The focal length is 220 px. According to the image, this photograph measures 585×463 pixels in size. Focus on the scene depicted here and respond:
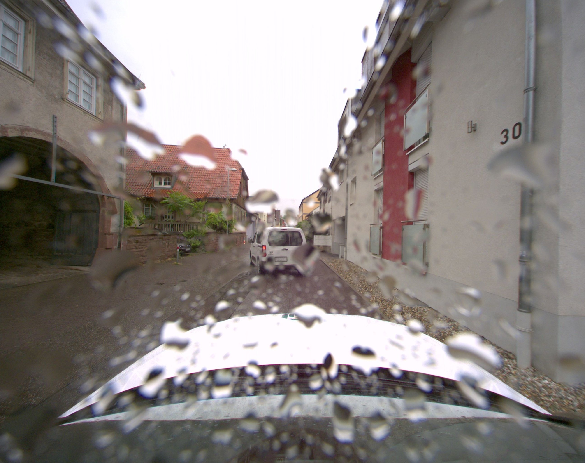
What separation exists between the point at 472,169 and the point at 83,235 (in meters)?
11.2

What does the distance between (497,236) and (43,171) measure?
12.9 metres

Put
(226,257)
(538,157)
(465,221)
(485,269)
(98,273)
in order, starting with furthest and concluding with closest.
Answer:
1. (226,257)
2. (98,273)
3. (465,221)
4. (485,269)
5. (538,157)

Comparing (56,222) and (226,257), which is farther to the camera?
(226,257)

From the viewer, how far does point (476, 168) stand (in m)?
3.43

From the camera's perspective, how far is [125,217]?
8895 millimetres

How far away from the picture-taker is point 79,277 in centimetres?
649

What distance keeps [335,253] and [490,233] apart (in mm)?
15349

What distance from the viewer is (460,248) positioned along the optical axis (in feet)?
12.3

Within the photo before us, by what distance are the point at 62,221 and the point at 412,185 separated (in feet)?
37.5

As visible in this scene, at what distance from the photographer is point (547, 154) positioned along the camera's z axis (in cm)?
247

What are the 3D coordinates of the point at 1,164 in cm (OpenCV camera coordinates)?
(-1031, -228, 764)

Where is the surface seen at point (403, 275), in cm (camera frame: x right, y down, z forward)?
(281, 116, 572)

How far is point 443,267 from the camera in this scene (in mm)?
4197

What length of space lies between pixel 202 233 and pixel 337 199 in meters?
10.3

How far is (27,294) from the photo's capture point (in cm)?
482

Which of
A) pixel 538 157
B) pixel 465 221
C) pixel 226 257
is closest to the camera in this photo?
pixel 538 157

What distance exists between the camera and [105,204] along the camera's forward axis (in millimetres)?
7744

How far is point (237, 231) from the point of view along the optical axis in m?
21.2

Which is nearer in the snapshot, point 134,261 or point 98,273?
point 98,273

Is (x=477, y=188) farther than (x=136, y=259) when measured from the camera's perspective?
No

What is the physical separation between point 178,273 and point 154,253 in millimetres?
3411

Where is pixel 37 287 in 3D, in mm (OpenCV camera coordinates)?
(-6415, 1387, 5427)
